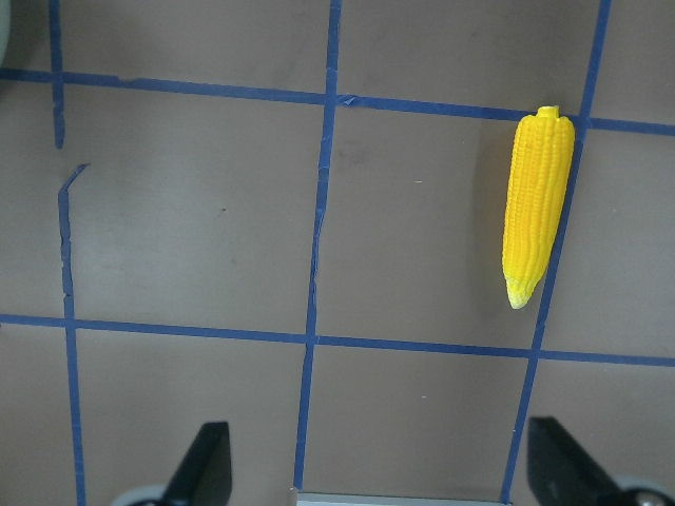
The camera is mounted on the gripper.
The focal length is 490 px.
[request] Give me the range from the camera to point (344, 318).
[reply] about 0.497 m
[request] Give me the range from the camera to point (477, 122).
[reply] about 0.450 m
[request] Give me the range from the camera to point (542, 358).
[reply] about 0.513 m
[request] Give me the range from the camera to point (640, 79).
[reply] about 0.442 m
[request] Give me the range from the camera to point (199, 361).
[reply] about 0.505 m
